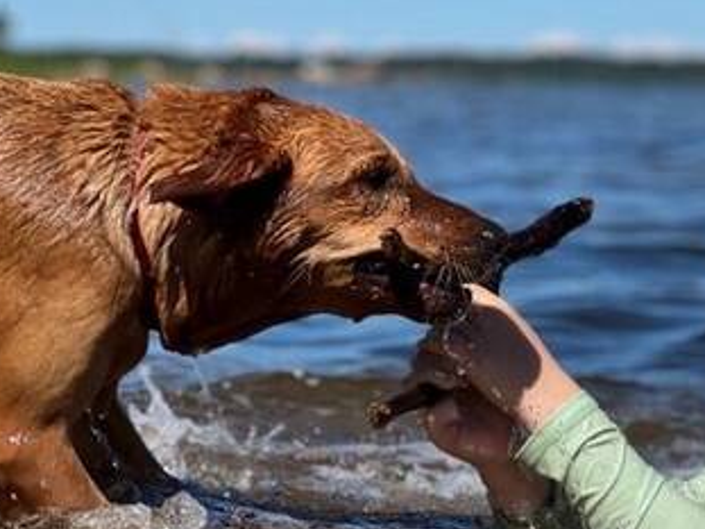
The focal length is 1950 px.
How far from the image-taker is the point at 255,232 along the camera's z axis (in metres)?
5.65

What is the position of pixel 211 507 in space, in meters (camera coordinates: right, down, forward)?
(-0.46, 0.79, 6.39)

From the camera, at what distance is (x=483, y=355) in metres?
5.61

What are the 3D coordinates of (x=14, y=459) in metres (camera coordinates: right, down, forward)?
(-0.94, 0.55, 5.49)

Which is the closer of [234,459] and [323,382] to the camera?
[234,459]

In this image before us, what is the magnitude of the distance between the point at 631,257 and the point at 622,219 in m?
3.56

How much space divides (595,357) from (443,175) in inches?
588

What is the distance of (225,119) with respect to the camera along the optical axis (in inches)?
222

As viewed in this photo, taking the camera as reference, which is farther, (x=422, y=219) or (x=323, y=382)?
(x=323, y=382)

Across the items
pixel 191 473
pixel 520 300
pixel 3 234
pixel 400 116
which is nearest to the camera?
pixel 3 234

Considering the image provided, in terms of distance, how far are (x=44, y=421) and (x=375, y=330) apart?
253 inches

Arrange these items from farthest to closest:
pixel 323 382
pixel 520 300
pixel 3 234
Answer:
1. pixel 520 300
2. pixel 323 382
3. pixel 3 234

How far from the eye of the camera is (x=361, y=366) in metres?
10.5

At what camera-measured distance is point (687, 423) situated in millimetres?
9366

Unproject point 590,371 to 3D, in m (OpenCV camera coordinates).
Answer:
(1.30, 0.58, 10.64)

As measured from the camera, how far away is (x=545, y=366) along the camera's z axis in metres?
5.60

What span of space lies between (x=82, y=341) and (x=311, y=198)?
770 mm

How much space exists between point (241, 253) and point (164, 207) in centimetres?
27

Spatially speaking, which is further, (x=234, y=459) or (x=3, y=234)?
(x=234, y=459)

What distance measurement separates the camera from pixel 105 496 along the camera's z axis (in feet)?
19.9

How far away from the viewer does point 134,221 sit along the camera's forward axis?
5.56m

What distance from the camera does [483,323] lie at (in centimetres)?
560

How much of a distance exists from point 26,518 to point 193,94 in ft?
4.35
